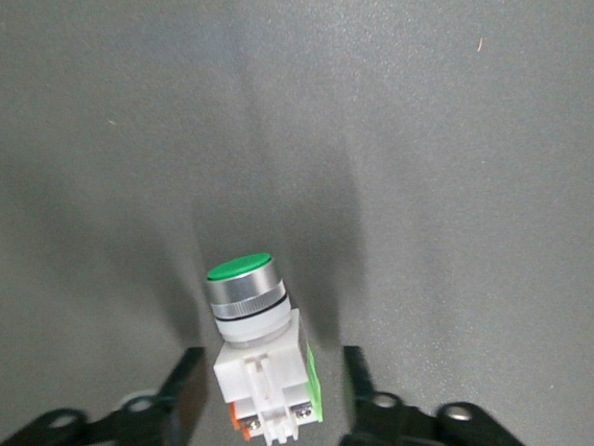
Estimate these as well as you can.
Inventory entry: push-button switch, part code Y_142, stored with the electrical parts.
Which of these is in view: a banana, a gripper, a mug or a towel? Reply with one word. Gripper
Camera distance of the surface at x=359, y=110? 15.8 centimeters
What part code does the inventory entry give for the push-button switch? The part code given is Y_142.
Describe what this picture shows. A white push-button switch with a green top sits between two black gripper fingers over a plain grey surface.
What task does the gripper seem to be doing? Picking up a push button
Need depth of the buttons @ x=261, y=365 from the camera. 13.7 centimeters
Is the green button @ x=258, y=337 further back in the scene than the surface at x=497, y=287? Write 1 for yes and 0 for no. 0
